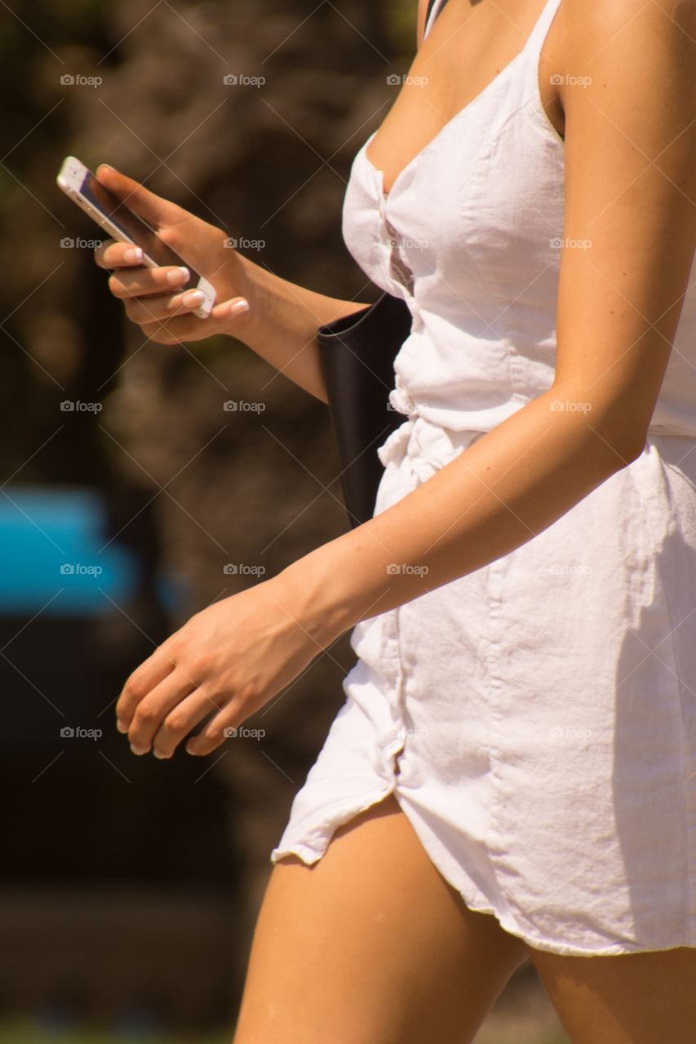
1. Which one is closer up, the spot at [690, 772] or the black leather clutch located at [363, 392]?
the spot at [690, 772]
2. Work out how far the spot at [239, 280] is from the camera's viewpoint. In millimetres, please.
approximately 1267 mm
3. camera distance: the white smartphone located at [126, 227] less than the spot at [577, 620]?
no
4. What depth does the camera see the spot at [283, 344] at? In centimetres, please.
approximately 128 cm
